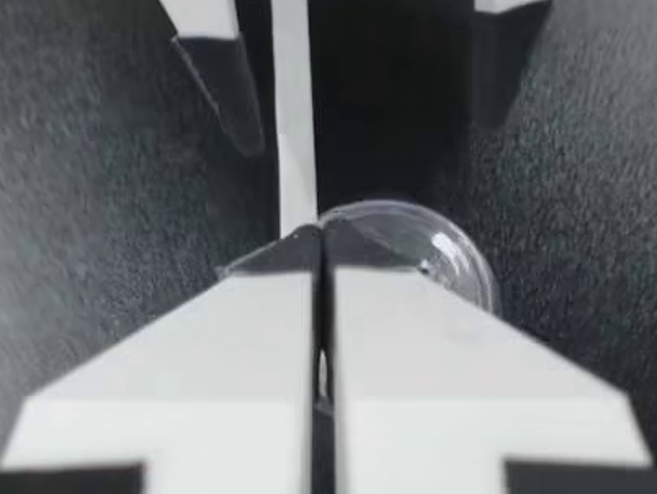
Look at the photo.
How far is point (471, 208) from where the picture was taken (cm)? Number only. 23.6
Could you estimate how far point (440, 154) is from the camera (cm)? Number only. 24.0
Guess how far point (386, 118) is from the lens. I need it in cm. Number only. 24.2
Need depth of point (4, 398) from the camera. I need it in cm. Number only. 23.3
